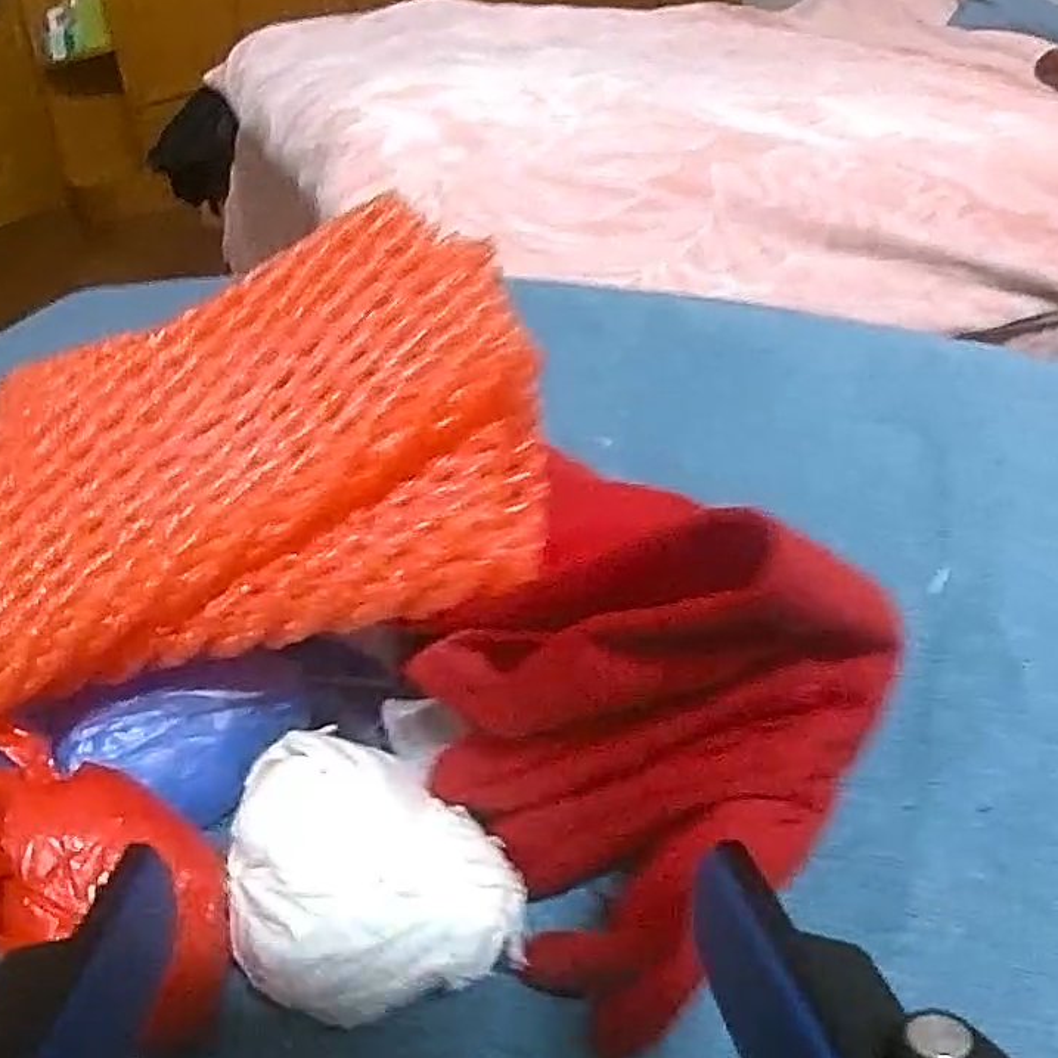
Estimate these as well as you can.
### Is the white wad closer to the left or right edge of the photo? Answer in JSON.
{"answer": "left"}

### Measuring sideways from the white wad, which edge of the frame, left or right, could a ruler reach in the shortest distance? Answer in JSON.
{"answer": "left"}

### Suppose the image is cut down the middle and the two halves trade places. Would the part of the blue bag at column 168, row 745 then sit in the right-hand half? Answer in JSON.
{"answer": "yes"}

